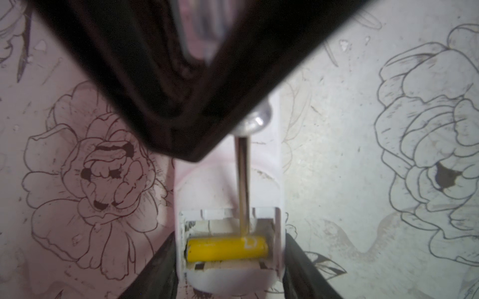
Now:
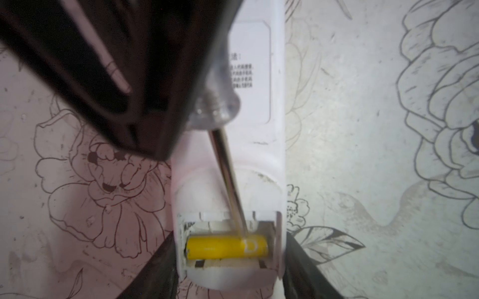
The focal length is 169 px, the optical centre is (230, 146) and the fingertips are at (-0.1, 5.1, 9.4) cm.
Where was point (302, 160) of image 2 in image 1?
[291, 188]
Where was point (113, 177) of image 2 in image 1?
[105, 194]
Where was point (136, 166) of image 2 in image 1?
[131, 185]
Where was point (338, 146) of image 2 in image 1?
[324, 176]
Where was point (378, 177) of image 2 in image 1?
[358, 207]
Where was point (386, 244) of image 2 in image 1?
[365, 270]
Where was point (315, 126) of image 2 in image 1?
[304, 157]
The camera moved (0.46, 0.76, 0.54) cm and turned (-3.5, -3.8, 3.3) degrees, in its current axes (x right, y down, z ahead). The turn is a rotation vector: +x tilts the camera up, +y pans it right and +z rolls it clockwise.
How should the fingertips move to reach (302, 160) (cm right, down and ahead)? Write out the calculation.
In image 1: (291, 188)
Lens distortion: small, but non-square pixels can throw off triangulation
Depth by eye ≈ 9.3 cm
Right of the camera = (x - centre x) × depth / focal length = (302 - 230) × 9.3 / 169 = 4.0 cm
Down from the camera = (y - centre y) × depth / focal length = (160 - 146) × 9.3 / 169 = 0.8 cm
Offset = (right, down, depth) - fingertips = (4.0, 0.8, 9.3) - (-0.1, 5.1, 9.4) = (4.1, -4.3, -0.1) cm
Between the fingers? no
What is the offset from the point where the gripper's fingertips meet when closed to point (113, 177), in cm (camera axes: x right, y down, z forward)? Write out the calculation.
In image 1: (105, 194)
Lens distortion: small
Without the rotation = (105, 194) rotated by (3.5, 3.8, -3.3) degrees = (126, 188)
Disparity in x = 126 - 113 = 13 px
Pixels from centre = 126 - 230 = -104 px
Depth = (focal length × move right - pixels from centre × move ahead) / disparity = (169 × 0.46 - (-104) × 0.54) / 13 = (77.74 - (-56.16)) / 13 = 133.9 / 13 = 10.3 cm
Right of the camera = (x - centre x) × depth / focal length = (113 - 230) × 10.3 / 169 = -7.1 cm
Down from the camera = (y - centre y) × depth / focal length = (177 - 146) × 10.3 / 169 = 1.9 cm
Offset = (right, down, depth) - fingertips = (-7.1, 1.9, 10.3) - (-0.1, 5.1, 9.4) = (-7.0, -3.2, 0.9) cm
Between the fingers? no
